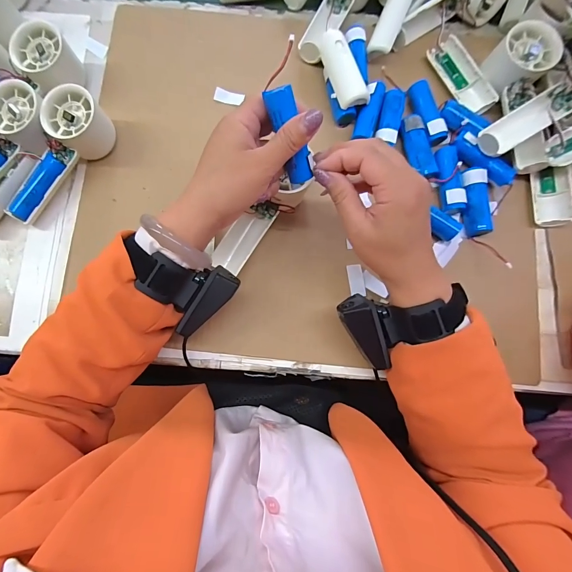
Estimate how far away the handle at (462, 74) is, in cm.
37.7
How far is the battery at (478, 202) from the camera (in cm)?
35.4
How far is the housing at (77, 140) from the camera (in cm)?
35.0
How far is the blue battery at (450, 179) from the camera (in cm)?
35.8
